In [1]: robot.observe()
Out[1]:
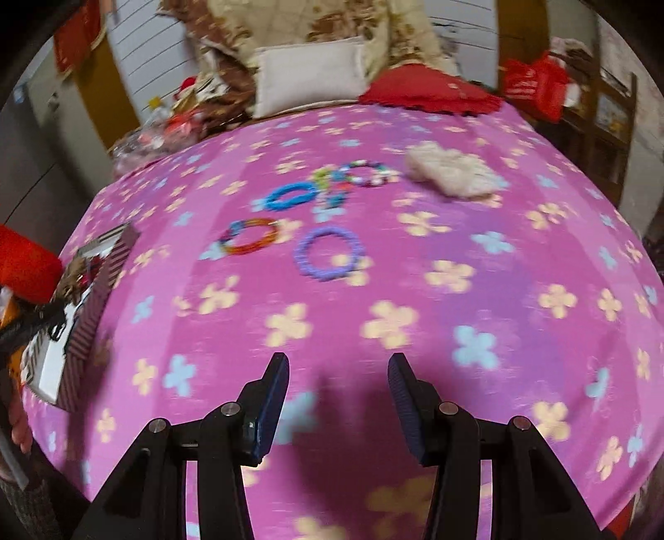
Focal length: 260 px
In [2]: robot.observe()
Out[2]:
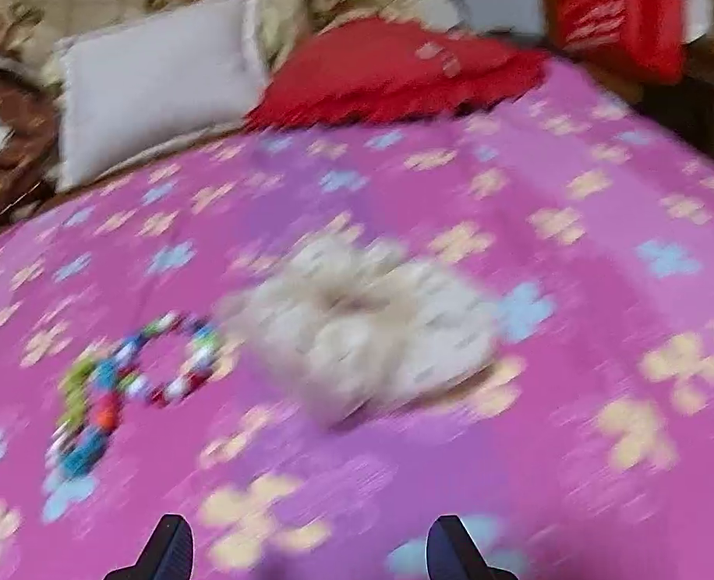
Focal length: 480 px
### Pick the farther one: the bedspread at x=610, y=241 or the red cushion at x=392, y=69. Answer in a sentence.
Depth comparison of the bedspread at x=610, y=241 and the red cushion at x=392, y=69: the farther is the red cushion.

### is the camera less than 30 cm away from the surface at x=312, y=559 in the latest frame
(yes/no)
Yes

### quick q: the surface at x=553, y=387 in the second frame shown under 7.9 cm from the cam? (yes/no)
No

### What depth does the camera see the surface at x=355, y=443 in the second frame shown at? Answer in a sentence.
The surface at x=355, y=443 in the second frame shown is at a depth of 18.9 cm.

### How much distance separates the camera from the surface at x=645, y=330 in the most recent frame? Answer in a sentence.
Seen from the camera, the surface at x=645, y=330 in the most recent frame lies at a depth of 21.4 cm.

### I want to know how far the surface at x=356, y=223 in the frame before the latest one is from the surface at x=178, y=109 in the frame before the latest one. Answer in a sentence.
A string stretched from the surface at x=356, y=223 in the frame before the latest one to the surface at x=178, y=109 in the frame before the latest one would measure 106.5 cm.

